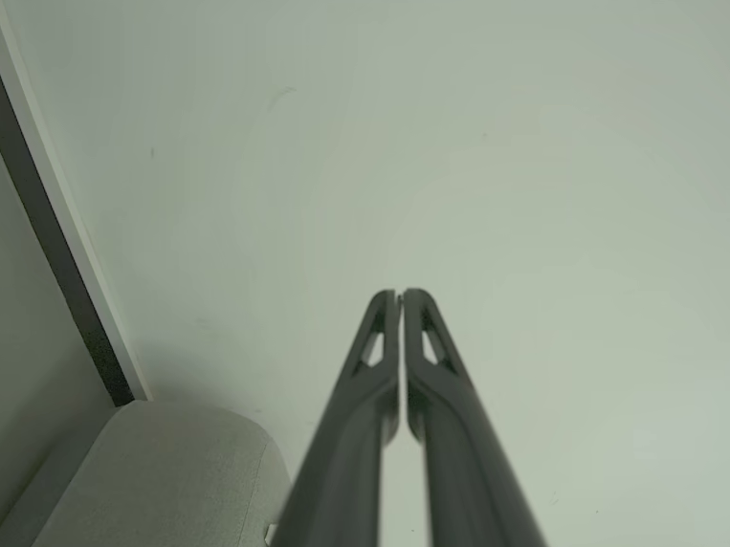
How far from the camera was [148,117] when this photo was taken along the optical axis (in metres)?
0.580

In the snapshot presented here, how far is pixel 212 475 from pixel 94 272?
0.342m

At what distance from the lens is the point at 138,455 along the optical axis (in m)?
0.637

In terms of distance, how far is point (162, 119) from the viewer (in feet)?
1.905

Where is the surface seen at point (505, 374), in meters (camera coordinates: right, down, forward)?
(0.236, 0.169, 0.779)

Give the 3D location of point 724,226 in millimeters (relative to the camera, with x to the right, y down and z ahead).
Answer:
(491, -65, 607)

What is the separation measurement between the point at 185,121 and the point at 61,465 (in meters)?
0.492

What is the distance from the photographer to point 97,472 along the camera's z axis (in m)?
0.617

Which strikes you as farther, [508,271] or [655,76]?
[508,271]

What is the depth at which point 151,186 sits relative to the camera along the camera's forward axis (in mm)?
632

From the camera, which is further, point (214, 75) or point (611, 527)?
point (611, 527)

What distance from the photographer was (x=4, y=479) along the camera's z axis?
0.616 metres

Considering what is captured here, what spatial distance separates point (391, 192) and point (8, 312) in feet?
1.727

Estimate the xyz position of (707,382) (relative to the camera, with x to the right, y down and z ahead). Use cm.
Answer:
(57.8, 18.6, 75.6)

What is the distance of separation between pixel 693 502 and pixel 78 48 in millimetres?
1317

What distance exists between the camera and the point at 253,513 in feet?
1.994

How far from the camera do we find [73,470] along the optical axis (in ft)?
2.079

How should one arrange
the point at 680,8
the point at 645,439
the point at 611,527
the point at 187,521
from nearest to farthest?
the point at 680,8 < the point at 187,521 < the point at 645,439 < the point at 611,527

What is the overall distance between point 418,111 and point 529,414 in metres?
0.569

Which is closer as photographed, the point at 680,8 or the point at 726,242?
the point at 680,8

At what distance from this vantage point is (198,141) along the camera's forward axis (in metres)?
0.594

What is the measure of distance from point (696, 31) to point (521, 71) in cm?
19.5

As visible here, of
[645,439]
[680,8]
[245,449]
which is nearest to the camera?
[680,8]
